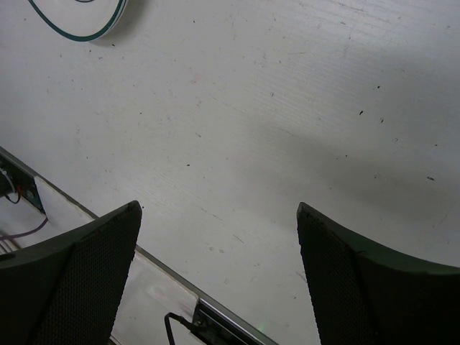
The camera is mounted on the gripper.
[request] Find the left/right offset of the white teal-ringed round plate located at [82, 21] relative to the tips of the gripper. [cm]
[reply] left 14.2 centimetres
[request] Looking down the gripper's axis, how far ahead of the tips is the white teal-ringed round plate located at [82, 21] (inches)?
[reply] around 8.4 inches
